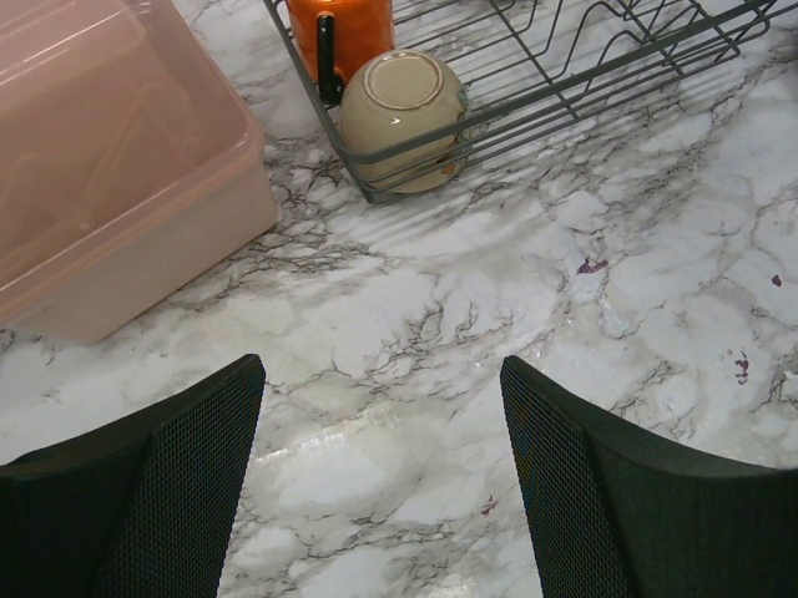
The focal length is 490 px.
**Question:** What is the remaining forward travel for the fingers to reach the bowl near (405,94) (cm)?
**Answer:** 25.9 cm

**Question:** Verify: TCP axis passes within 2 cm of the bowl.
**Answer:** no

